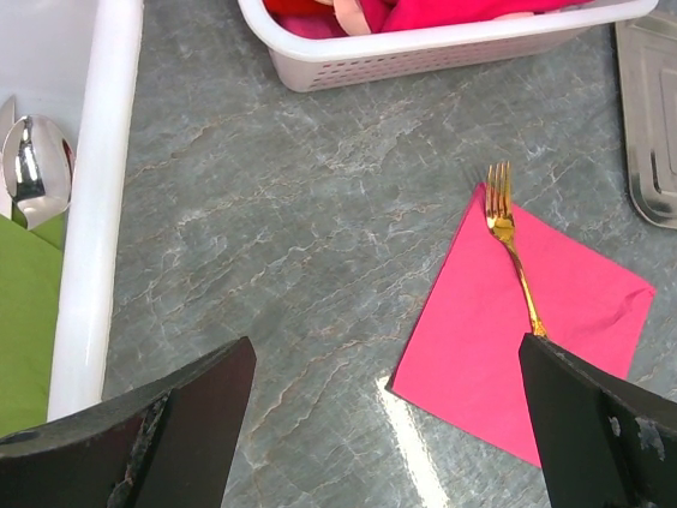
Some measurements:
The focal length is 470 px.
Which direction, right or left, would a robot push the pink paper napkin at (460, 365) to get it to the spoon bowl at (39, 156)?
Left
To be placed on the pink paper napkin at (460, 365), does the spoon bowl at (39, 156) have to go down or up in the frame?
Down
